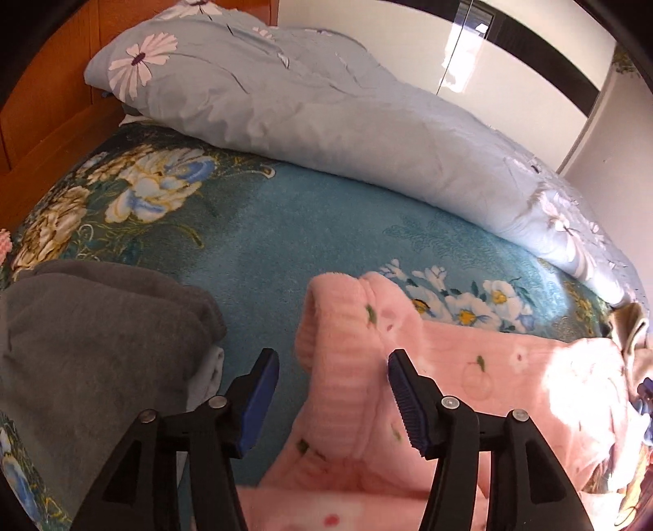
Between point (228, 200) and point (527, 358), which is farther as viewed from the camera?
point (228, 200)

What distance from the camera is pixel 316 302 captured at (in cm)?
12.9

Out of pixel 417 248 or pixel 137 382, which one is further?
pixel 417 248

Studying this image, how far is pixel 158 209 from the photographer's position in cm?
26.3

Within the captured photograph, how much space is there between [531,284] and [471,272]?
137 millimetres

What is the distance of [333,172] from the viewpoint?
0.347 meters

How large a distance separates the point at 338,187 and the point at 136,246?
28.2 cm

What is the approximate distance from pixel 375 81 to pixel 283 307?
0.950 meters

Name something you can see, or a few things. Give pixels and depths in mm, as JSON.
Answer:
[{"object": "bed", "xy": [285, 228], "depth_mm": 277}]

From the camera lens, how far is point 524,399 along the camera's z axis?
177 mm

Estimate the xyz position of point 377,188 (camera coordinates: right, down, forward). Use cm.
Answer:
(7.2, -15.0, 35.4)

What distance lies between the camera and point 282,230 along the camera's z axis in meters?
0.275

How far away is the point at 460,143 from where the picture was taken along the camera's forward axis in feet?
1.434

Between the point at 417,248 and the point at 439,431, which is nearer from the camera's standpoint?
the point at 439,431

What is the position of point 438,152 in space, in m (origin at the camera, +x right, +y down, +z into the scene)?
(0.187, -0.234, 0.359)

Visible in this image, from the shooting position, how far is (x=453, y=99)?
41.27 inches

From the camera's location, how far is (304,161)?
339 millimetres

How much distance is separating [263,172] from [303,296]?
215 mm
